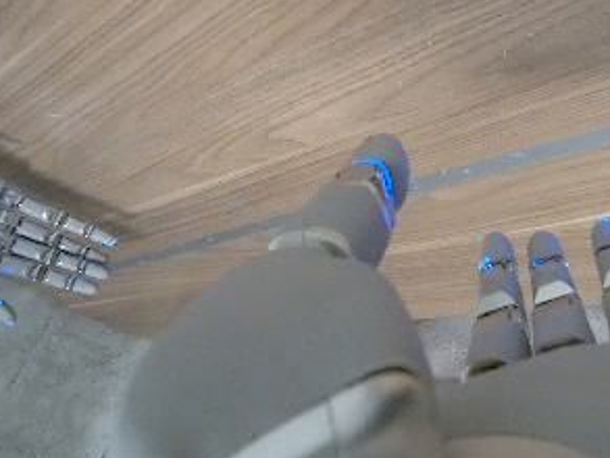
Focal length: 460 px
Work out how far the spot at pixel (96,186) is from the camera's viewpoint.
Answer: 63.1 centimeters
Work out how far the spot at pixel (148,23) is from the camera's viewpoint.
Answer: 39.4 centimeters
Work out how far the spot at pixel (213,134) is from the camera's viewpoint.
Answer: 47.7 centimeters
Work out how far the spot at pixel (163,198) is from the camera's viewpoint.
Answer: 60.8 centimeters
